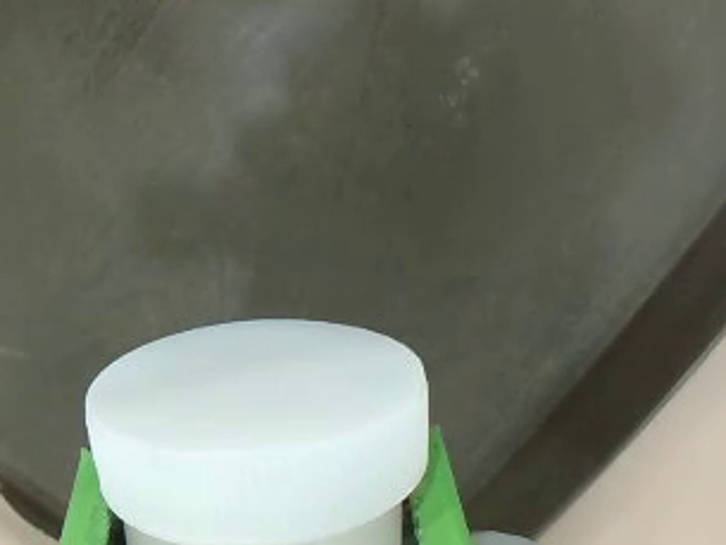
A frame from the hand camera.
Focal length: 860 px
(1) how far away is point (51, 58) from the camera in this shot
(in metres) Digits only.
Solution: 0.265
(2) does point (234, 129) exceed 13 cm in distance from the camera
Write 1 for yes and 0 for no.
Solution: 1
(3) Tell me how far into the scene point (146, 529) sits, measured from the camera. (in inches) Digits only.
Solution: 4.5
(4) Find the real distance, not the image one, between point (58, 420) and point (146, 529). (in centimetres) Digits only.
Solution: 20.8
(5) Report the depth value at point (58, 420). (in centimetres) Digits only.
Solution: 30.5
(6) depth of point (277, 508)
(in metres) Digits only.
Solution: 0.110
